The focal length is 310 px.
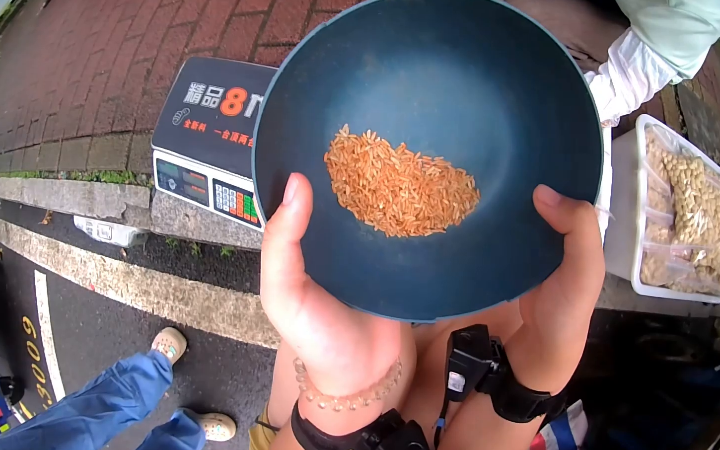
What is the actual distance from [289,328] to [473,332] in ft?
0.445

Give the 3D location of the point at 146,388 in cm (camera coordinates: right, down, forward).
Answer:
(-61.5, 44.2, 61.2)

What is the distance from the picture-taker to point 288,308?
0.121 m

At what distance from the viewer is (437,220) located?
0.194 m

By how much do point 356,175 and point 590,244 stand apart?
13.5 centimetres

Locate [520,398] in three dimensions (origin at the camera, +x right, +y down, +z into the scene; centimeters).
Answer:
(11.0, 11.7, 16.3)

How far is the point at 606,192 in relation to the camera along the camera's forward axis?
43.4 centimetres

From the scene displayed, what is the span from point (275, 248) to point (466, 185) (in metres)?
0.125

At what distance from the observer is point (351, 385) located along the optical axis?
0.142 m

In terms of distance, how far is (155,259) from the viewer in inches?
32.53

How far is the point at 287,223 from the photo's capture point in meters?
0.121

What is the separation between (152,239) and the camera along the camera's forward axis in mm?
829

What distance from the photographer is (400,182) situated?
0.185m

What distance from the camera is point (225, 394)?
795 mm

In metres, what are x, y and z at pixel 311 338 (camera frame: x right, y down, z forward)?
(-0.021, 0.048, 0.124)

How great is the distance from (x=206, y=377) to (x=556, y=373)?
0.992m
